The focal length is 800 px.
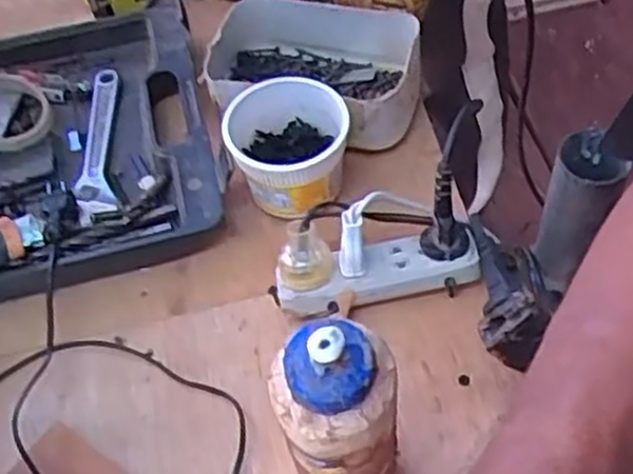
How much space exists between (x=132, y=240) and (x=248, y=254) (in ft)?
0.30

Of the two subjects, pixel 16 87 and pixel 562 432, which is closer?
pixel 562 432

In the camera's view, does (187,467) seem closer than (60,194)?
Yes

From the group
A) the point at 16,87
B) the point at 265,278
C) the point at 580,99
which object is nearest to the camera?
the point at 265,278

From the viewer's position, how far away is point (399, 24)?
684 mm

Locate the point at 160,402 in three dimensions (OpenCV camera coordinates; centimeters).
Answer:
(-10.8, 11.6, 56.3)

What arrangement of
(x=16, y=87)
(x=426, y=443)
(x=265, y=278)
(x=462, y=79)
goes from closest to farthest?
(x=426, y=443), (x=265, y=278), (x=16, y=87), (x=462, y=79)

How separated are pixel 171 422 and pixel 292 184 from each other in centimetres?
19.2

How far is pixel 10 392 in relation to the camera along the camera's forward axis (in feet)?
1.88

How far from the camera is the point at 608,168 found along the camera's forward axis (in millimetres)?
548

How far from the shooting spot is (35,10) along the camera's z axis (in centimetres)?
86.0

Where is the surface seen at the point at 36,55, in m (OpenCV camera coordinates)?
(-0.265, -0.172, 0.771)

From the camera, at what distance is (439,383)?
55.4 centimetres

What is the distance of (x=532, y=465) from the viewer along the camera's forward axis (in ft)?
0.84

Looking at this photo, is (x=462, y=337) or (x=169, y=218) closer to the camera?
(x=462, y=337)

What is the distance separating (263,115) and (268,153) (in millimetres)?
30

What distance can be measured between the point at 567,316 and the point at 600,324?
1.7 cm

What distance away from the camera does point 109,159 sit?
0.71m

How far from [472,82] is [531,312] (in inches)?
29.88

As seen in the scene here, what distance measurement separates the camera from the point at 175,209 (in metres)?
0.65

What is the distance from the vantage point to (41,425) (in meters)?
0.56

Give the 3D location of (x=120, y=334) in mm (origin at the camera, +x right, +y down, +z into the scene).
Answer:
(-145, 73, 602)

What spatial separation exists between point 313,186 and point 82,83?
10.96 inches
